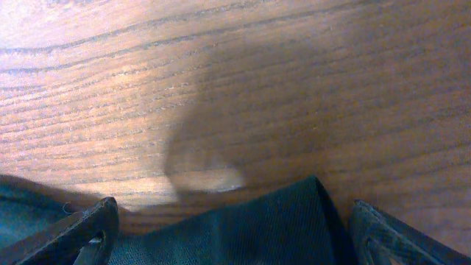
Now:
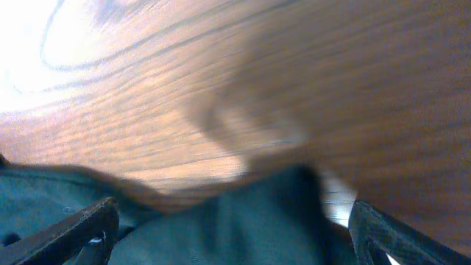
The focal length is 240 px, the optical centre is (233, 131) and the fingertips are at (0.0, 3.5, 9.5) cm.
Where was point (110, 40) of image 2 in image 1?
[70, 25]
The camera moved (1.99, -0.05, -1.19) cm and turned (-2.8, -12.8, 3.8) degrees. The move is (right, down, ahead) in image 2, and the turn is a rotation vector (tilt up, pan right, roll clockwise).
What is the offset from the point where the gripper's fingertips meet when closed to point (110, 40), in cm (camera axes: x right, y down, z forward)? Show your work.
In image 1: (70, 25)
Lens distortion: small
Without the rotation = (70, 25) rotated by (2.8, 12.8, -3.8) degrees = (131, 32)
Disparity in x = 131 - 110 = 21 px
Pixels from centre = 131 - 233 = -102 px
Depth = (focal length * move right - pixels from centre * move ahead) / disparity = (240 * 1.99 - (-102) * (-1.19)) / 21 = (477.6 - 121.38) / 21 = 356.22 / 21 = 17.0 cm
Right of the camera = (x - centre x) * depth / focal length = (110 - 233) * 17.0 / 240 = -8.7 cm
Down from the camera = (y - centre y) * depth / focal length = (40 - 131) * 17.0 / 240 = -6.4 cm
From the fingertips = (right, down, depth) - fingertips = (-8.7, -6.4, 17.0) - (0.0, 3.5, 9.5) = (-8.7, -9.9, 7.5) cm
If I closed now, would that point be between the fingertips? no
